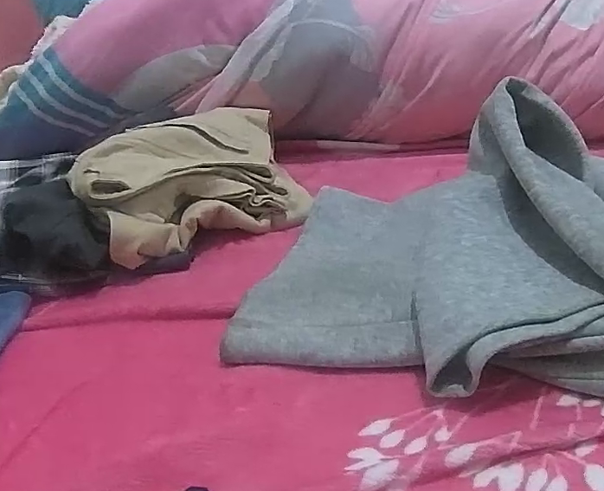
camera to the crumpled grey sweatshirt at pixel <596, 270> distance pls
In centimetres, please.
The camera is 37.9 cm from the crumpled grey sweatshirt at pixel <596, 270>.
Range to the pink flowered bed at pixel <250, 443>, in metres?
I'd say 0.341 m.
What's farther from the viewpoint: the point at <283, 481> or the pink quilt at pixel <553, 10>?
The pink quilt at pixel <553, 10> is further.
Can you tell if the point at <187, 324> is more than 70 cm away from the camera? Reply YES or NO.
NO
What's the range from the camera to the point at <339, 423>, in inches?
Around 13.8 in.
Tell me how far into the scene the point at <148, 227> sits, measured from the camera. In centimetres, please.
The camera is 53.5 cm from the point at <148, 227>.
